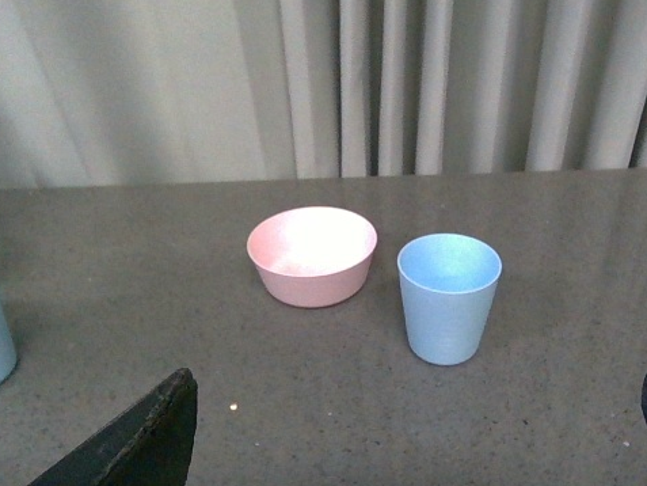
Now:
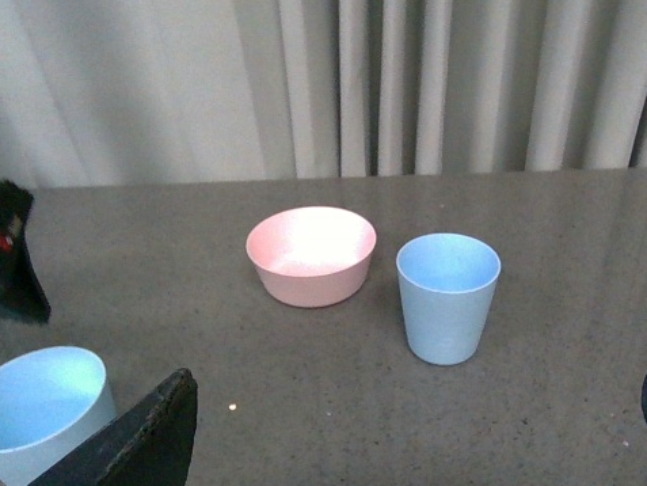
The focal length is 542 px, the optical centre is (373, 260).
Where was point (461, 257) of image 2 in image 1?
[462, 257]
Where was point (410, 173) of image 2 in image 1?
[410, 173]
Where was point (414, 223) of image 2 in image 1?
[415, 223]
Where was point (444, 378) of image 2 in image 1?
[444, 378]
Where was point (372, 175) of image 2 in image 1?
[373, 175]
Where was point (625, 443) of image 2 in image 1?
[626, 443]
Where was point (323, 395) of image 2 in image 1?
[324, 395]
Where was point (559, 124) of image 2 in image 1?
[559, 124]
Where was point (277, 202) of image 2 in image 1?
[278, 202]
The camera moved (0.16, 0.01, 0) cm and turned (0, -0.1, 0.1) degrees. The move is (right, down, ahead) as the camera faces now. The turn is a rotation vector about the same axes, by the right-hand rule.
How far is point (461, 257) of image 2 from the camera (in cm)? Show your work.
Match in image 1: (462, 257)
Lens distortion: small
Without the rotation = (462, 257) rotated by (0, 0.1, -0.1) degrees = (463, 257)
Parallax in x = 463 - 461 = 2 px, too small to triangulate
Depth ≈ 44.1 cm
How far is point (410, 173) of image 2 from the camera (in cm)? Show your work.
Match in image 1: (410, 173)
Lens distortion: small
Without the rotation = (410, 173) rotated by (0, 0.1, -0.1) degrees = (411, 173)
Parallax in x = 411 - 410 = 1 px, too small to triangulate
Depth ≈ 74.7 cm
